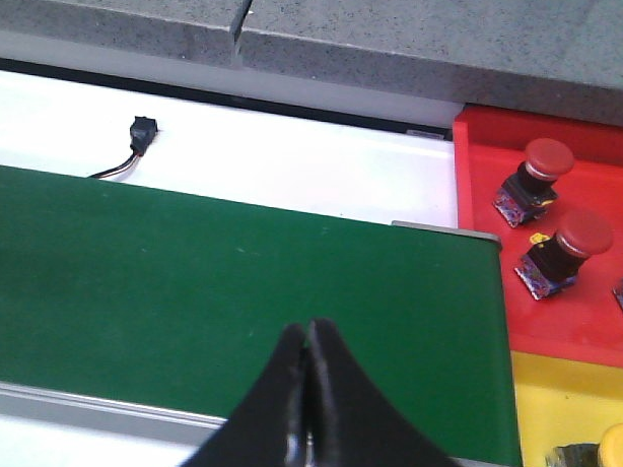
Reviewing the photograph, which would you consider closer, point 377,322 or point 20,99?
point 377,322

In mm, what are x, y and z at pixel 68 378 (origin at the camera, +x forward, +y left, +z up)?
(276, 133, -79)

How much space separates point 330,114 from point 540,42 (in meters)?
0.20

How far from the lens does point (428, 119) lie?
506 millimetres

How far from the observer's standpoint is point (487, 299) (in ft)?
1.07

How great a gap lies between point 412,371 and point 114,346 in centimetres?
17.3

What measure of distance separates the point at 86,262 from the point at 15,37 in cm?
30.2

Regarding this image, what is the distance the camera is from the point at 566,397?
1.187 ft

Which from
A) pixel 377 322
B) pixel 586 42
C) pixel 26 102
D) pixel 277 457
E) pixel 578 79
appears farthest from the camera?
pixel 26 102

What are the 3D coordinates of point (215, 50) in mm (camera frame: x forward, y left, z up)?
(454, 88, 167)

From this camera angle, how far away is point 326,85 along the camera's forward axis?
19.22 inches

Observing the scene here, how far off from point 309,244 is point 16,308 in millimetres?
183

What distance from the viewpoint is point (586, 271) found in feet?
1.39

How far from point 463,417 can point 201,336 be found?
15.5 centimetres

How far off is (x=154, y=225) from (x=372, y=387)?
281 mm

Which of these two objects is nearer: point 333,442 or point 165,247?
point 333,442

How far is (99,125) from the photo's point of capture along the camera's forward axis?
48.7 cm

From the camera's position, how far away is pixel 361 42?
1.436ft

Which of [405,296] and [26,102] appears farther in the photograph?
[26,102]

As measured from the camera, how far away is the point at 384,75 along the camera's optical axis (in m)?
0.45

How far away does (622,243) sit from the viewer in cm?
44.5

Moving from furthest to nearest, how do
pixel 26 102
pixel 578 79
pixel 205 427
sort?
pixel 26 102
pixel 578 79
pixel 205 427

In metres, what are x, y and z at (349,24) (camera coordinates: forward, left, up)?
(0.452, -0.034, 0.189)
